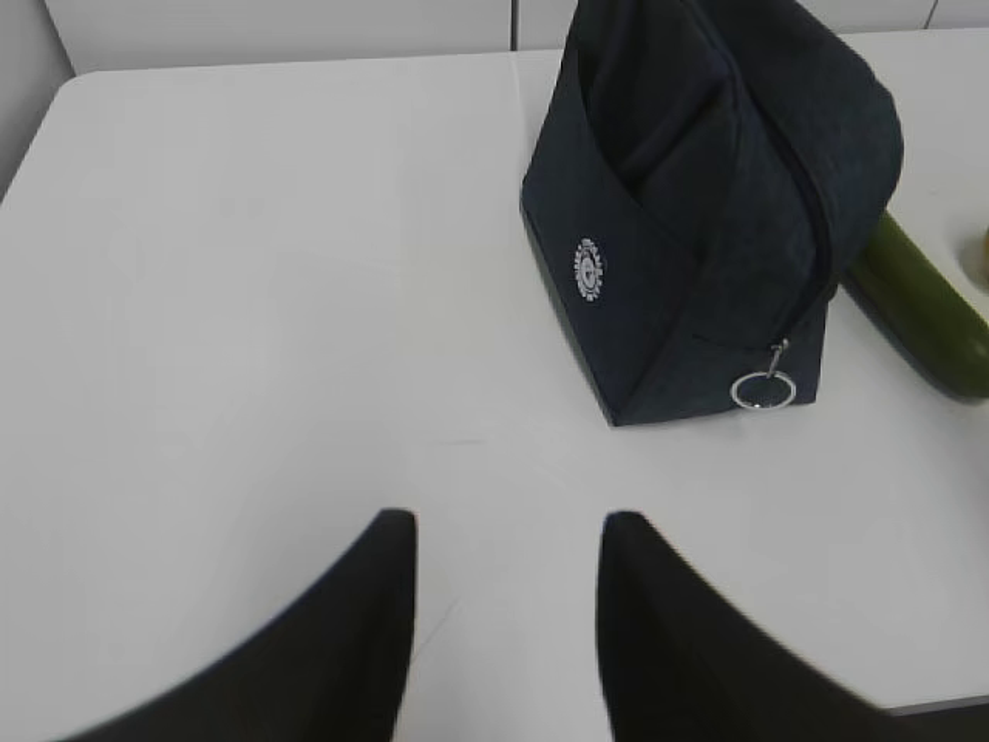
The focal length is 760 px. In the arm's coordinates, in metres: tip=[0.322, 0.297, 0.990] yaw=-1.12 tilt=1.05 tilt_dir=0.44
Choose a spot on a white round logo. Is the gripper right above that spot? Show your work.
White round logo: pixel (589, 266)
Where the gripper would land: below the image
Gap right in the image ≈ 0.046 m
Gap up in the image ≈ 0.222 m
Image right, in the arm's axes = (cos(yaw), sin(yaw)) = (cos(-1.12), sin(-1.12)) = (0.436, -0.900)
Image up, in the arm's axes = (-sin(yaw), cos(yaw)) = (0.900, 0.436)
Move = gap right × image right + gap up × image up = 0.046 × (0.436, -0.900) + 0.222 × (0.900, 0.436) = (0.220, 0.055) m
New position = tip + move = (0.322, 0.297) + (0.220, 0.055) = (0.542, 0.352) m
Distance to move = √(0.220² + 0.055²) = 0.227 m
Lined up (within 0.02 m)? 0.227 ≥ 0.02, so no
